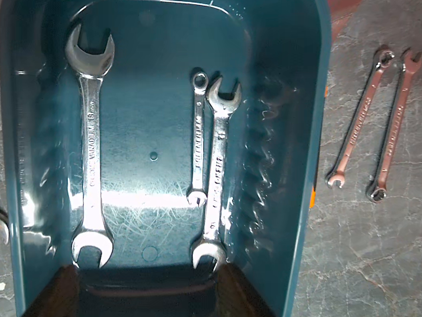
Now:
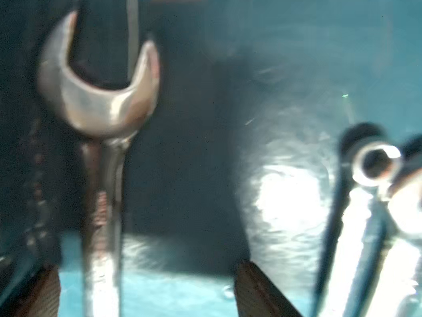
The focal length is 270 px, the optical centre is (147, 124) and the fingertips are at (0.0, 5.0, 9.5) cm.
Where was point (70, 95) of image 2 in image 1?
[78, 57]
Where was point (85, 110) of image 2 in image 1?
[84, 63]
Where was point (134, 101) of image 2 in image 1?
[105, 59]
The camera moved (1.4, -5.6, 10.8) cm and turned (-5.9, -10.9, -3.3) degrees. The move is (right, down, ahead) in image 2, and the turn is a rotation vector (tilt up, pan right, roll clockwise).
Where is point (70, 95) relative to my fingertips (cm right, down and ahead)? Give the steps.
In image 1: (78, 57)
Lens distortion: small, but non-square pixels can throw off triangulation
Depth ≈ 7.7 cm
Right of the camera = (x - centre x) * depth / focal length = (70 - 147) * 7.7 / 270 = -2.2 cm
Down from the camera = (y - centre y) * depth / focal length = (95 - 124) * 7.7 / 270 = -0.8 cm
From the fingertips = (right, down, depth) - fingertips = (-2.2, -0.8, 7.7) - (0.0, 5.0, 9.5) = (-2.2, -5.8, -1.8) cm
Is that point where the fingertips would close? no
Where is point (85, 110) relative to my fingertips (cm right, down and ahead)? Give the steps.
In image 1: (84, 63)
Lens distortion: small, but non-square pixels can throw off triangulation
Depth ≈ 7.8 cm
Right of the camera = (x - centre x) * depth / focal length = (85 - 147) * 7.8 / 270 = -1.8 cm
Down from the camera = (y - centre y) * depth / focal length = (110 - 124) * 7.8 / 270 = -0.4 cm
From the fingertips = (right, down, depth) - fingertips = (-1.8, -0.4, 7.8) - (0.0, 5.0, 9.5) = (-1.8, -5.4, -1.7) cm
Is that point where the fingertips would close? no
